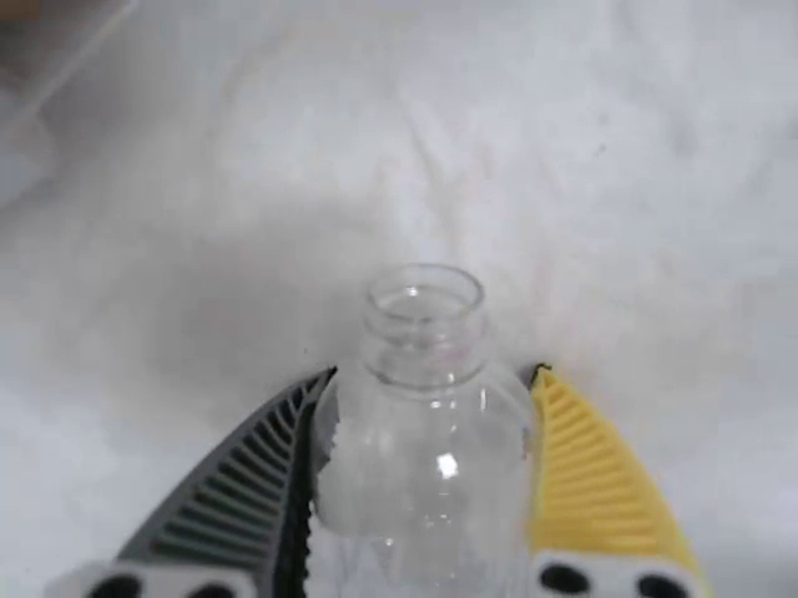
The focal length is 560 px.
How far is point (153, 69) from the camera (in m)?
0.105
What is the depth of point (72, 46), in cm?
10.2
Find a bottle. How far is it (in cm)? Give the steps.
Position in the image: (444, 498)
Edge pixels: (312, 428), (532, 434)
Size in the image = sqrt((532 - 312)^2 + (434 - 428)^2) = 220 px
Actual size ≈ 4.3 cm
Distance = focal length * actual size / size in the image = 560 * 4.3 / 220 = 10.9 cm
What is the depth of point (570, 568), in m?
0.078
